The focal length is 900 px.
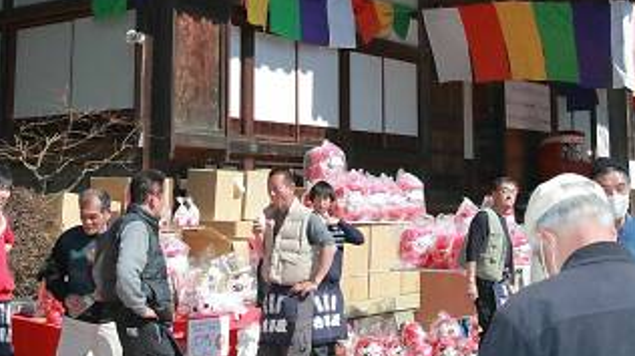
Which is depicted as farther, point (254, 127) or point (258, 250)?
point (254, 127)

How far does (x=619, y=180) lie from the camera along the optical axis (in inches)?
210

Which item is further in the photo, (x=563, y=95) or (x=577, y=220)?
(x=563, y=95)

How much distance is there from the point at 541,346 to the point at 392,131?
959 cm

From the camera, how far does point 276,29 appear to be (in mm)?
9842

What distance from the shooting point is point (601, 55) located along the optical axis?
1020 centimetres

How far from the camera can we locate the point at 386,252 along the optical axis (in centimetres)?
931

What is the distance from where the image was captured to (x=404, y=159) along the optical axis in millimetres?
11555

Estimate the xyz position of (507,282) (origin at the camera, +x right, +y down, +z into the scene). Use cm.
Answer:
(144, 79, 677)

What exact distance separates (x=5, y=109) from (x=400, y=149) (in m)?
4.70

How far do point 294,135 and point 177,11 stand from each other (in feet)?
6.76

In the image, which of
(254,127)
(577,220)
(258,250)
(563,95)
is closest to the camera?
(577,220)

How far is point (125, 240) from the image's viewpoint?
195 inches

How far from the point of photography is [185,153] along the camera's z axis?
914 centimetres

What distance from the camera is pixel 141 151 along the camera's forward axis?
8.91 m

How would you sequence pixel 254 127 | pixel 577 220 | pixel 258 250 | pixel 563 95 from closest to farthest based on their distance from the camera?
pixel 577 220
pixel 258 250
pixel 254 127
pixel 563 95

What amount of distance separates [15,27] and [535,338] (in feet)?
30.3

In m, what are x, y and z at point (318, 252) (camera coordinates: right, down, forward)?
(0.01, 0.49, 6.06)

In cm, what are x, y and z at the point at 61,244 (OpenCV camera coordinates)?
(-167, 43, 611)

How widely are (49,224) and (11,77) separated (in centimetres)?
247

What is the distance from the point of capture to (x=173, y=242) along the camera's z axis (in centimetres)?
721

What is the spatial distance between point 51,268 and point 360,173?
165 inches
